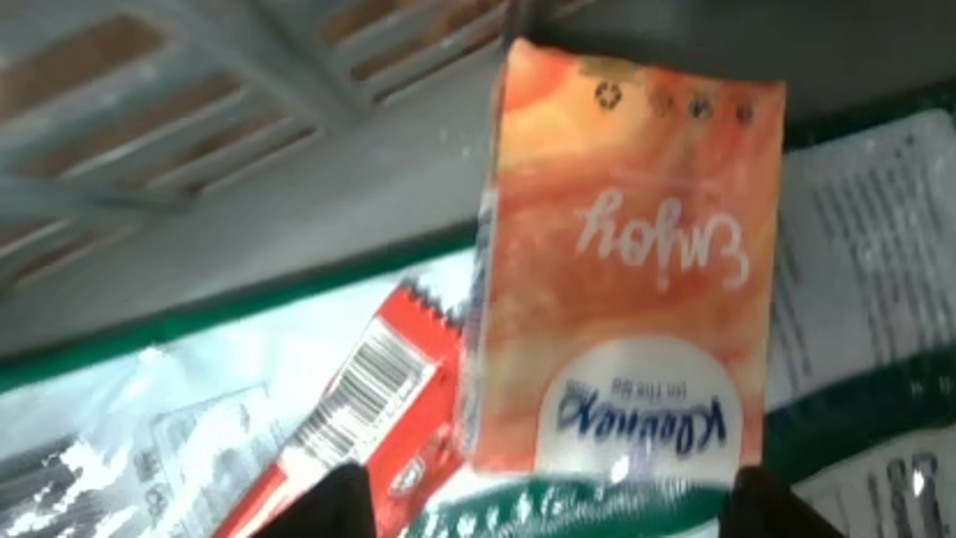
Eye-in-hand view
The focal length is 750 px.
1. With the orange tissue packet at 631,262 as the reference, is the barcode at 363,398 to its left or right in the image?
left
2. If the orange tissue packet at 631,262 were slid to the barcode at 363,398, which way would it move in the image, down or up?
down
